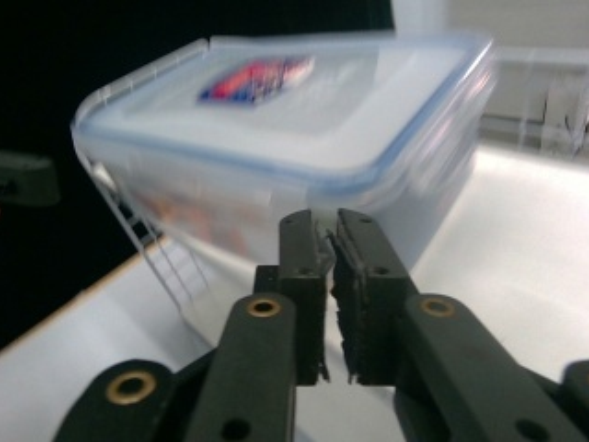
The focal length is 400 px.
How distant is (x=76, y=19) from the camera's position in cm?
83.2

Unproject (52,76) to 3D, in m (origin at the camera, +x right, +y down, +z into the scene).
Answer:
(-0.511, -0.305, 0.833)

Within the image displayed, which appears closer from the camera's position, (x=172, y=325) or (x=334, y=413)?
(x=334, y=413)

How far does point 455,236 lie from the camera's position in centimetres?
45.2

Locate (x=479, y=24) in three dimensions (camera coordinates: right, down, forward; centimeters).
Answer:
(65.2, -69.1, 140.7)

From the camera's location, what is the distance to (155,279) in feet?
1.726

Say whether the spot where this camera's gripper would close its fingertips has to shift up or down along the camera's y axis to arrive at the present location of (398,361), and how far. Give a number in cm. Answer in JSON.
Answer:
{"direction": "down", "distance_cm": 2.3}

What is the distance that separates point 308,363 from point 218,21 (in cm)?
113.3

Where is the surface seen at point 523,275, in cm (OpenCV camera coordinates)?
(22.6, 5.4, 39.5)

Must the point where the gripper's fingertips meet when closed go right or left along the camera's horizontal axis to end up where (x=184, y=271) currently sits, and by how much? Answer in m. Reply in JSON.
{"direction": "left", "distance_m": 0.149}

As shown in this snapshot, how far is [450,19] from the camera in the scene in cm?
146.4

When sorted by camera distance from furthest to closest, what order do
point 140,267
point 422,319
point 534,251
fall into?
point 140,267
point 534,251
point 422,319

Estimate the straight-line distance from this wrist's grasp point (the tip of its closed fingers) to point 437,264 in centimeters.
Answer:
35.0

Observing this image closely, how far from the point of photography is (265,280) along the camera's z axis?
0.100m

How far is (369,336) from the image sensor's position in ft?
0.275

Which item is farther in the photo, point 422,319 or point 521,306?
point 521,306

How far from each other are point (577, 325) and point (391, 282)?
13.97 inches

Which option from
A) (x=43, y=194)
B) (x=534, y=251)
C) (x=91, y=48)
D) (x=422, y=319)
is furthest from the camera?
(x=91, y=48)

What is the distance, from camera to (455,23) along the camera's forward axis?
4.791 feet

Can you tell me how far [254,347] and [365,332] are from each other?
28 mm

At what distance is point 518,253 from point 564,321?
8.6cm

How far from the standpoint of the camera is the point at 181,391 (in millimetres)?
63

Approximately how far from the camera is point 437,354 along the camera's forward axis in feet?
0.208

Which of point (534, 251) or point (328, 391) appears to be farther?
point (534, 251)

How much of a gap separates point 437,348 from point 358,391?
29.4 cm

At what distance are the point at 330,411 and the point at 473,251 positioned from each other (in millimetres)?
230

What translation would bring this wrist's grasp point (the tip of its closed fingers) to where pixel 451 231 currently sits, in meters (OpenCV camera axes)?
(0.173, 0.005, 0.347)
